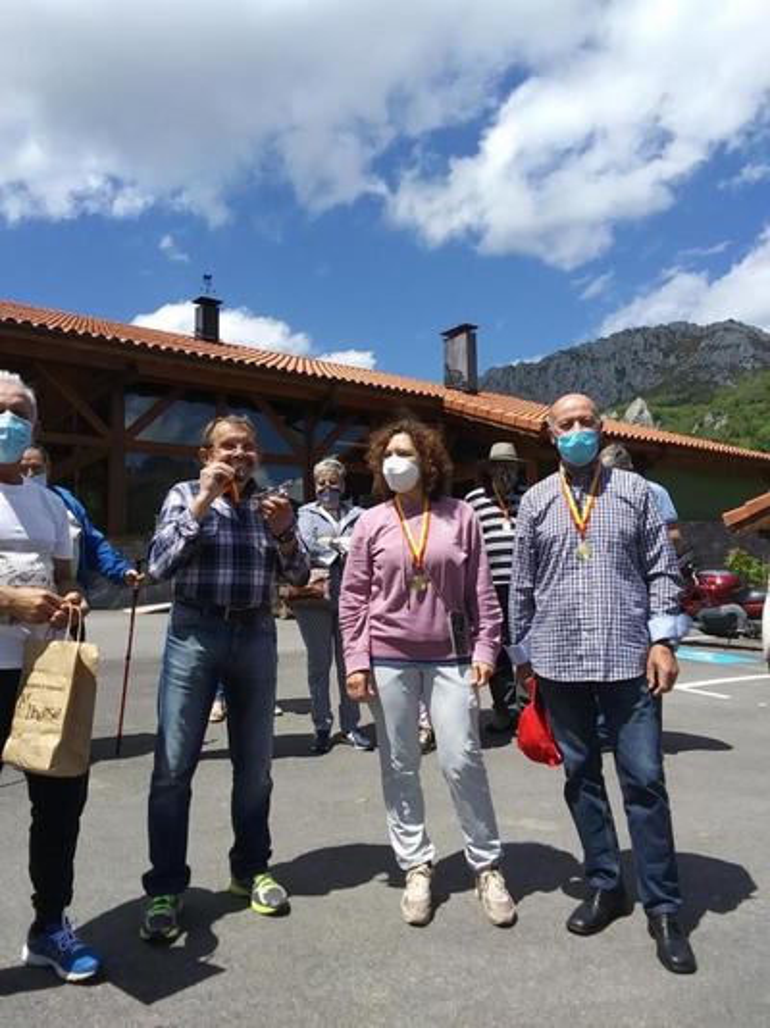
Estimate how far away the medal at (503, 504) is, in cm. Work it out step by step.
Edges: (497, 483), (510, 529)
Real span ≈ 28.6 cm
Span in the image = √((510 - 497)² + (529 - 483)²) = 48 px
Focal length ≈ 770 px
Distance from the camera = focal length × real span / span in the image = 770 × 28.6 / 48 = 458.8 cm
